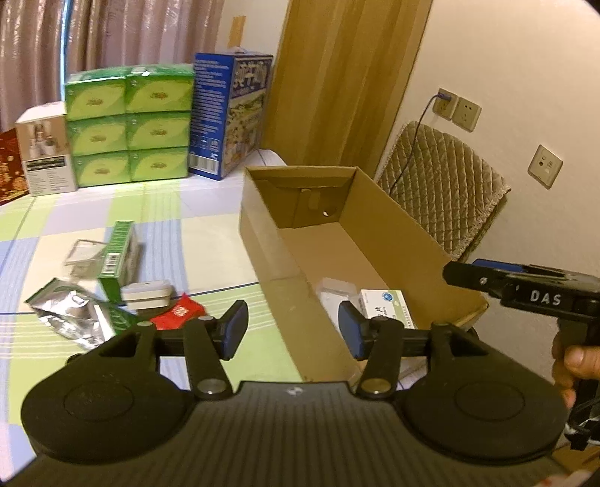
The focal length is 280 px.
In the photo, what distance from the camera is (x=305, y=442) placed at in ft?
0.14

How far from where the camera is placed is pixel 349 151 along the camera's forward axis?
3.026 ft

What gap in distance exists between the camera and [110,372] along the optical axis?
56mm

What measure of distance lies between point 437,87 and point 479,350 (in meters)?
0.94

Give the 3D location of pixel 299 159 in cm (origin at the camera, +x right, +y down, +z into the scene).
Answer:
(1.3, -24.5, 84.6)

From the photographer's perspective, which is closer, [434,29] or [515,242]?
[515,242]

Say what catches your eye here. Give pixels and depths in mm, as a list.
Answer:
- white case (146, 294): 293 mm
- silver foil pouch (71, 313): 251 mm
- red packet (180, 311): 319 mm
- white medicine box (390, 305): 385 mm
- tablecloth (210, 240): 454 mm
- open cardboard box (263, 240): 353 mm

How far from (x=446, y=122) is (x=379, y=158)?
1.048 ft

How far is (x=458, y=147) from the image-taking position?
2.227 feet

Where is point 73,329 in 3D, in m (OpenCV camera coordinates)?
(-0.272, 0.112, 0.250)

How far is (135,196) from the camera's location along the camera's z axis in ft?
1.63

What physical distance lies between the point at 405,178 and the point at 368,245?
469 millimetres

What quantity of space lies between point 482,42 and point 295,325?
0.91 m

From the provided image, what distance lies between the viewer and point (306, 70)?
2.149 ft

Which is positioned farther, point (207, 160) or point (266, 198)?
point (207, 160)

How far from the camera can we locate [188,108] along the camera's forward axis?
47.2cm

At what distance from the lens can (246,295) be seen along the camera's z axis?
0.39m

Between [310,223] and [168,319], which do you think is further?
[310,223]
